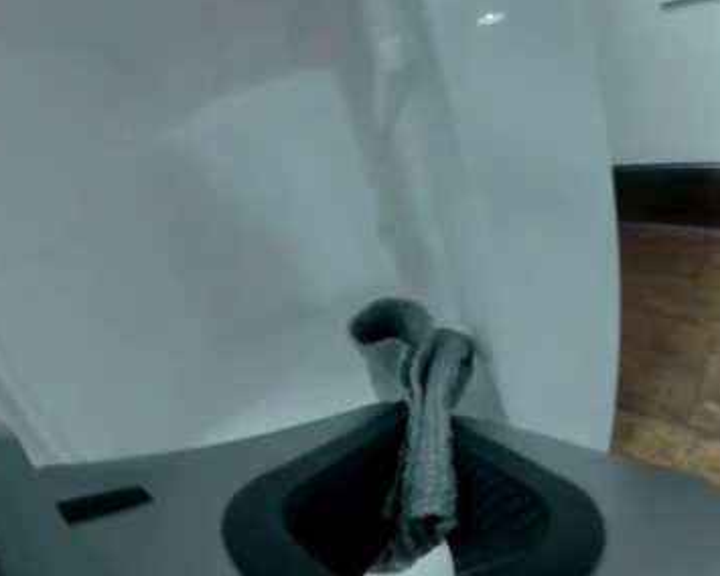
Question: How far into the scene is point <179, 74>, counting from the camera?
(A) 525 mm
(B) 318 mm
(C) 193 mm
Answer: (C)

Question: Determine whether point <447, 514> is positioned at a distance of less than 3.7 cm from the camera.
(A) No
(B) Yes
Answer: (A)

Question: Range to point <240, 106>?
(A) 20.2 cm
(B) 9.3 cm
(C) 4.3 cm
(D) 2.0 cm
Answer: (A)

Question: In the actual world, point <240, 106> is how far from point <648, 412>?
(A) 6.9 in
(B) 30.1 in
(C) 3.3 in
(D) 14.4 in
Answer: (D)

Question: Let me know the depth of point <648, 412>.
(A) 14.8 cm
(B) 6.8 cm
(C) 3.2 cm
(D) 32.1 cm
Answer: (A)

